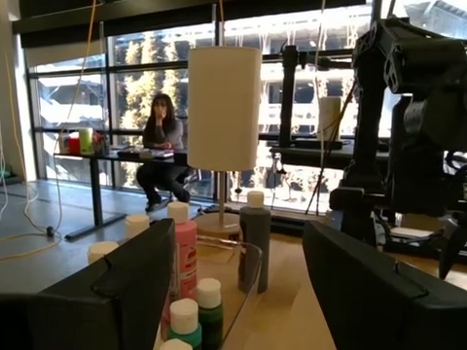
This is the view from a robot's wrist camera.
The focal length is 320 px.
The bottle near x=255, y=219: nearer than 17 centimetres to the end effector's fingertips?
No
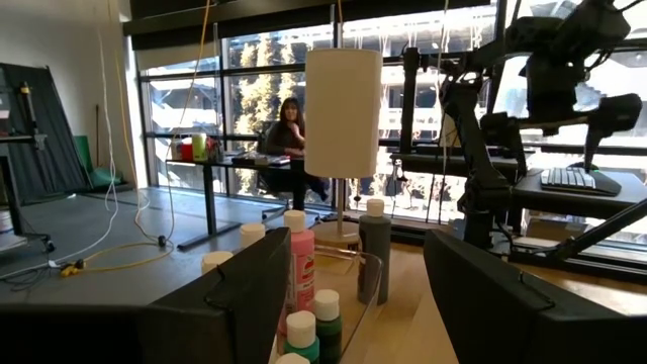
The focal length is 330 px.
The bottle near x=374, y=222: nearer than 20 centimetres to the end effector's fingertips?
No
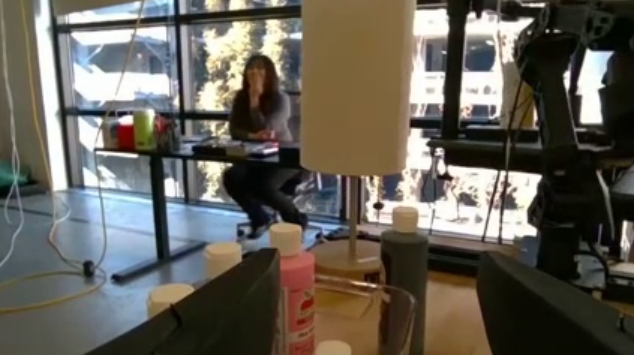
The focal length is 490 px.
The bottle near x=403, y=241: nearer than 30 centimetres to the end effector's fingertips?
No
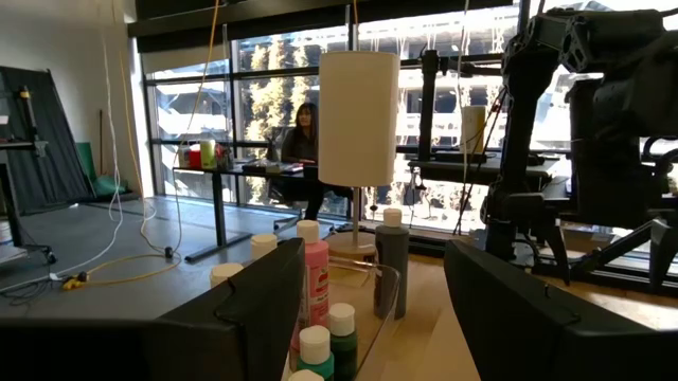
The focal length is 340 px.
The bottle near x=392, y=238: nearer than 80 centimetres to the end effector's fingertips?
Yes
